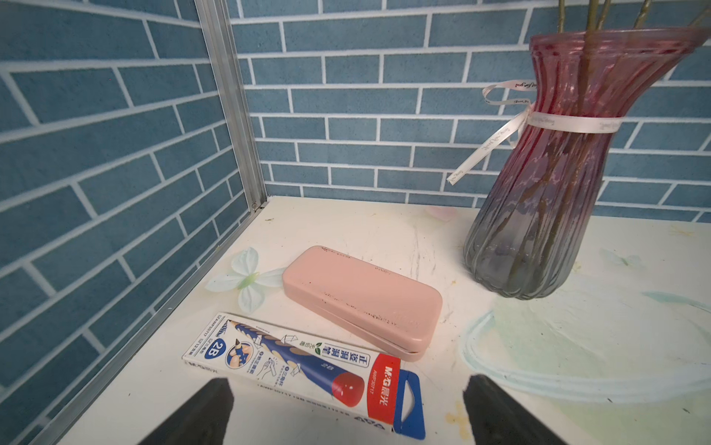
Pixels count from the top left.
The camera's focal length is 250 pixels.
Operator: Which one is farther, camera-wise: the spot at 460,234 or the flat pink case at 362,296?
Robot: spot at 460,234
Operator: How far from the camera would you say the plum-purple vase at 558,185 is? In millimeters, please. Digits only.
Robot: 206
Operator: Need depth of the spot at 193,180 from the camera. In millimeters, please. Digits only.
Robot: 389
